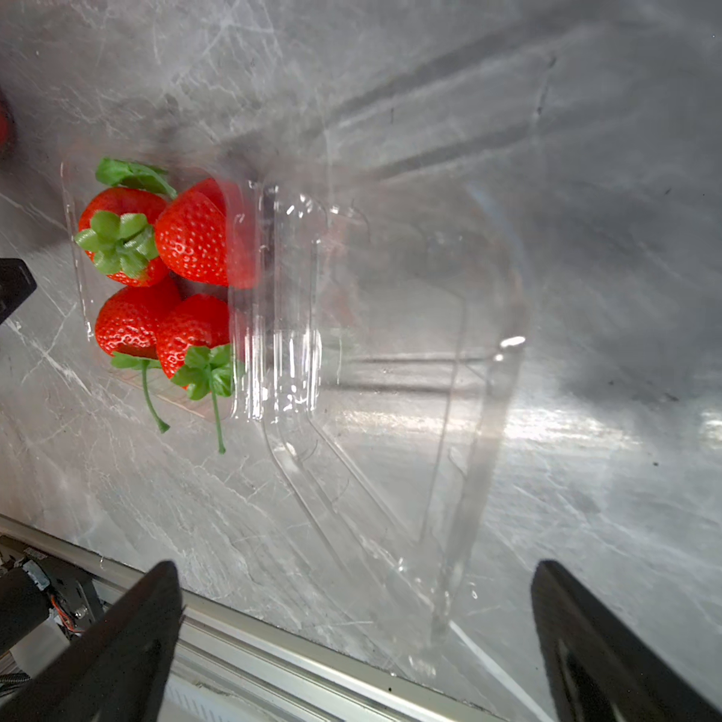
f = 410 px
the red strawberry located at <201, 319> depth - 6.6 in
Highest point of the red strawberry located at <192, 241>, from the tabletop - 1.4 in
